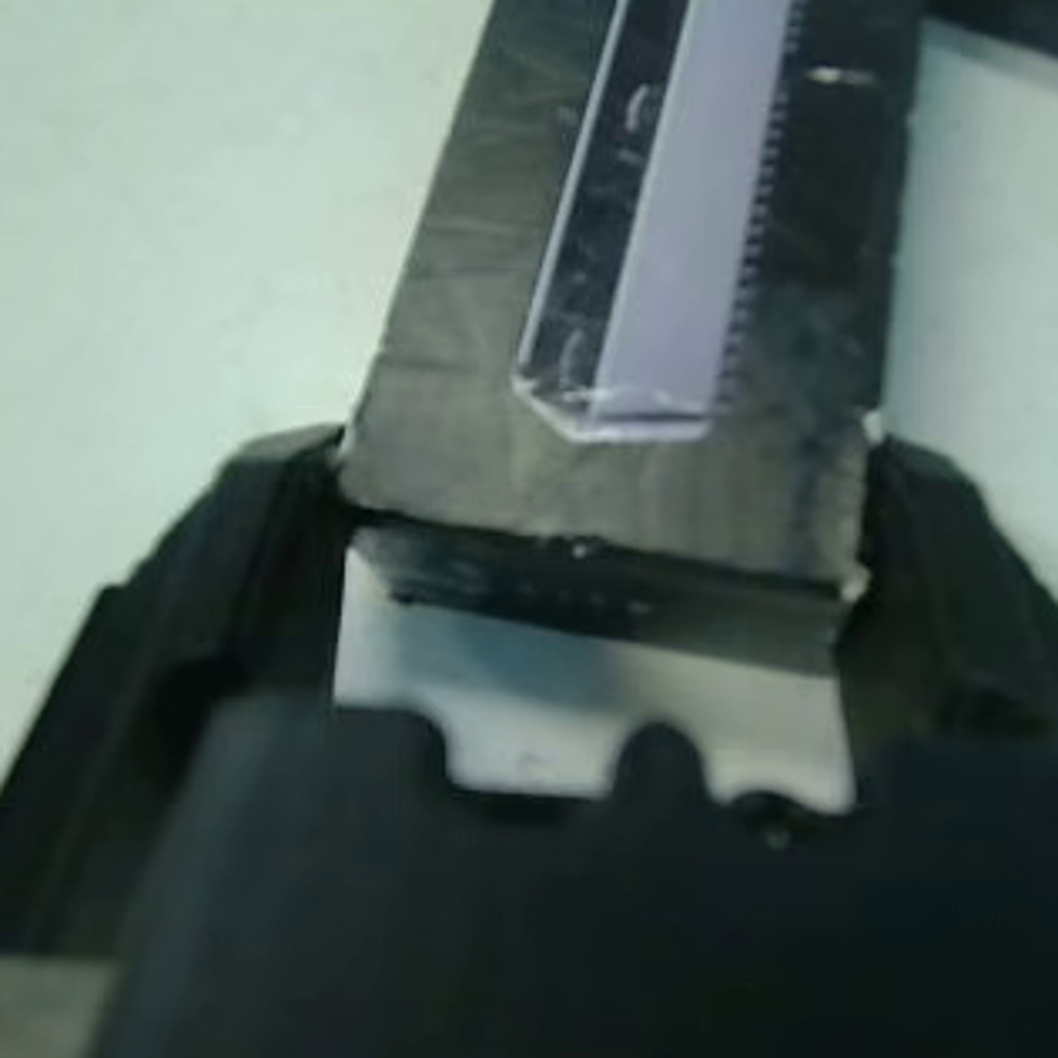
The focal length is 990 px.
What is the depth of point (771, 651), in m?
0.113
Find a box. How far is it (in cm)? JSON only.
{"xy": [614, 426], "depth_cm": 10.5}
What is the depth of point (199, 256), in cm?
16.0
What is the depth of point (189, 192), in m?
0.166
